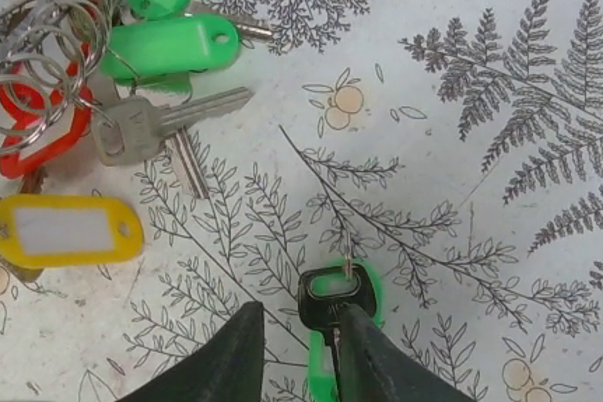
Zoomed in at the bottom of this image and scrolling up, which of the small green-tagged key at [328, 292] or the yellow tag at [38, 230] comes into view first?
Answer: the small green-tagged key
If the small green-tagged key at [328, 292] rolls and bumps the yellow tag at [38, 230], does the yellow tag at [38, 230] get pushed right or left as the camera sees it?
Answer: left
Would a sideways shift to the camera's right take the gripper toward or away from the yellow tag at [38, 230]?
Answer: away from
